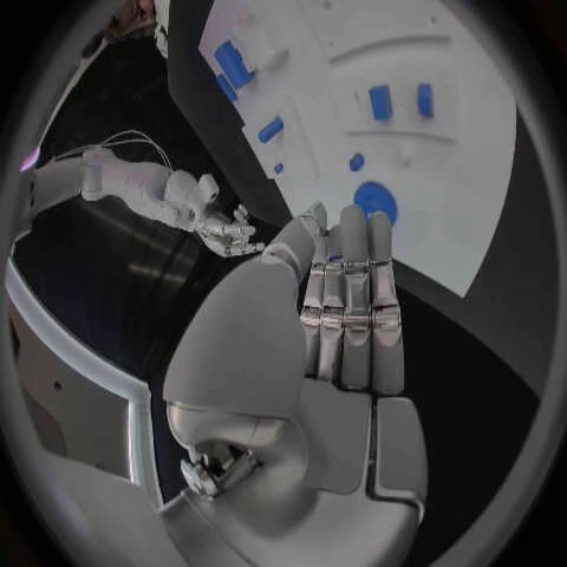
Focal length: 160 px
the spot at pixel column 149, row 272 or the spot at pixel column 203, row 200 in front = spot at pixel column 203, row 200
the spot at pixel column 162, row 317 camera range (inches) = 44.2
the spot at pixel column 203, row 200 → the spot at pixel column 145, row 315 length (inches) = 50.2
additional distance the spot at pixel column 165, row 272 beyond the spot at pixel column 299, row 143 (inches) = 33.5
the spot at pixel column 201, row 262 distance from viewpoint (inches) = 47.1
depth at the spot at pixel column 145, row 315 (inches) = 40.6
